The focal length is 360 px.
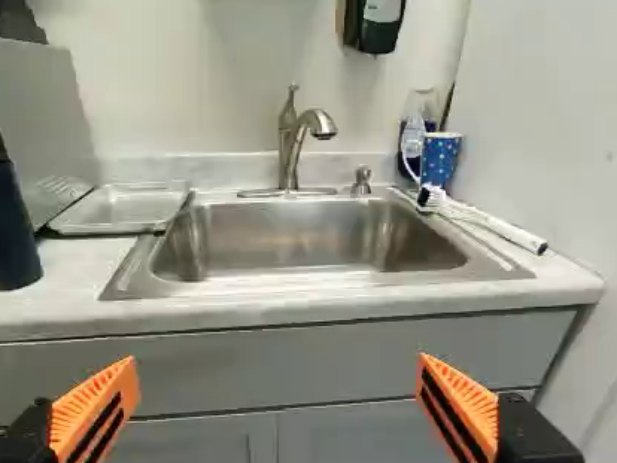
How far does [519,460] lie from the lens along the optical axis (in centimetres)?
10.6

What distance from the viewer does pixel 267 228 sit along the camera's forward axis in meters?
0.918

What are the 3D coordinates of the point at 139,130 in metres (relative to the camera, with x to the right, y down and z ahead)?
(-0.444, -0.261, 0.939)

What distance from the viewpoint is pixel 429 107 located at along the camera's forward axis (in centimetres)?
101.3

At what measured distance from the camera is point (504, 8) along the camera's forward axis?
0.817 metres

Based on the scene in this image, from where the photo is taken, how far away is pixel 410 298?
505mm

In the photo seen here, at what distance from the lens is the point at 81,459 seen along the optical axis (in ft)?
0.366

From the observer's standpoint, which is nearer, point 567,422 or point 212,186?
point 567,422

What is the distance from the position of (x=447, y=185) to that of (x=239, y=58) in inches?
23.91

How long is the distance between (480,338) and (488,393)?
0.455 m

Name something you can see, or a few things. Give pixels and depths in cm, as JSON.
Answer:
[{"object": "desk", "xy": [67, 285], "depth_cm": 48.8}, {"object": "sink", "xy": [298, 237], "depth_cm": 93.7}, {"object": "microwave", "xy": [36, 101], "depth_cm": 63.9}, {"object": "faucet", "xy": [298, 136], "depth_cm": 84.2}, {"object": "patterned blue cup", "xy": [440, 158], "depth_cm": 92.6}, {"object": "tray", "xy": [121, 209], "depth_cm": 79.4}]

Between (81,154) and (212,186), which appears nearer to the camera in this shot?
(81,154)

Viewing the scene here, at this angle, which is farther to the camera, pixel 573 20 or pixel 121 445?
pixel 573 20

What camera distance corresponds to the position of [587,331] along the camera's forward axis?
22.73 inches

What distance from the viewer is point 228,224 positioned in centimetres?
89.7

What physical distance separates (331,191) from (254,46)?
395 millimetres

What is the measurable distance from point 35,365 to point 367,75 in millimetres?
964

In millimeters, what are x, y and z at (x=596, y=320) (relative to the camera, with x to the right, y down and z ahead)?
(439, 139, 563)
